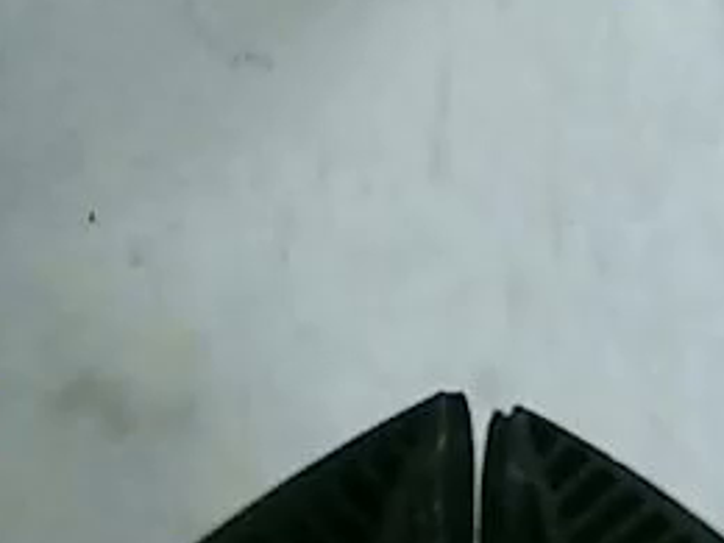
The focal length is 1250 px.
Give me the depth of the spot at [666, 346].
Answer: 22.4 centimeters.
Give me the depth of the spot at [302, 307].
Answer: 24.0 centimeters.
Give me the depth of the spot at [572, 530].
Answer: 11.5 centimeters.
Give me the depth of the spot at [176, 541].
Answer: 23.2 centimeters.
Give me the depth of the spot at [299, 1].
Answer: 25.8 centimeters.
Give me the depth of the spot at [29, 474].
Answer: 24.1 centimeters.
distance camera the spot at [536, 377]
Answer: 22.7 centimeters.
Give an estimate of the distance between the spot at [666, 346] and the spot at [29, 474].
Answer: 11.9 centimeters.
